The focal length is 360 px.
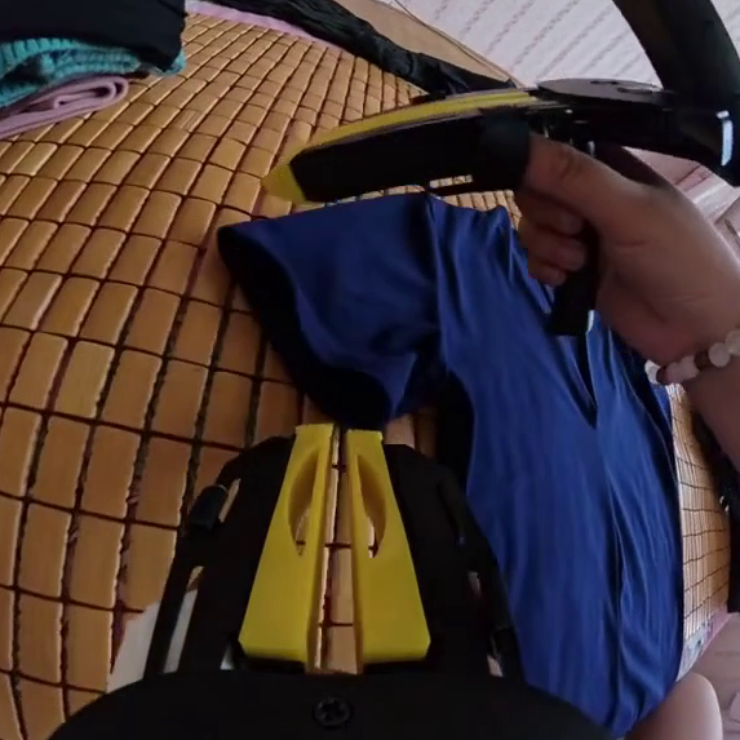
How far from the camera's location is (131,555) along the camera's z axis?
0.400 ft

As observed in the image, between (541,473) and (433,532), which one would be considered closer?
(433,532)

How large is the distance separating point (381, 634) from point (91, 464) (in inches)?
5.79

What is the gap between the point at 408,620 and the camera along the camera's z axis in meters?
0.058

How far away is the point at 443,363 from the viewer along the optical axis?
0.249 metres

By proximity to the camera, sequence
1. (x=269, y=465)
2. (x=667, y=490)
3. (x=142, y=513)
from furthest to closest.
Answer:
(x=667, y=490), (x=142, y=513), (x=269, y=465)

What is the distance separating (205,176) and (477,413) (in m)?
0.260

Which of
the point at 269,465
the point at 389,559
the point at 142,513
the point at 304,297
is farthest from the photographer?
the point at 304,297

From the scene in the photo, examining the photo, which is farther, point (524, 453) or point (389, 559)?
point (524, 453)

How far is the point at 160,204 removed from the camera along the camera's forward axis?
0.672ft

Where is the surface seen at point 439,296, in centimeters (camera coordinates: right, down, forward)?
(5.3, -5.7, 27.5)

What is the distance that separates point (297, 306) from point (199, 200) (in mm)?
108

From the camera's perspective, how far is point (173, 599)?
2.25 inches

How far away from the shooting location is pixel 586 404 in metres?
0.337

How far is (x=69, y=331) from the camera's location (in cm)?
14.7

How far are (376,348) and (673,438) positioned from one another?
19.44 inches

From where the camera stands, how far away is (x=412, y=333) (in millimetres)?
247

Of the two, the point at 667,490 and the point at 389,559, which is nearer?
the point at 389,559

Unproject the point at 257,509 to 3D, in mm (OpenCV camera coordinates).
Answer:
(-27, 33, 81)

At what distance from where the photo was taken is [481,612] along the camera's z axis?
6.0 cm

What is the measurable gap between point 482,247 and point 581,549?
295 mm

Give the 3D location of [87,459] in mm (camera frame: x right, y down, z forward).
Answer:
(-127, 36, 129)

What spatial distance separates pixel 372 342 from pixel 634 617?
0.392 m
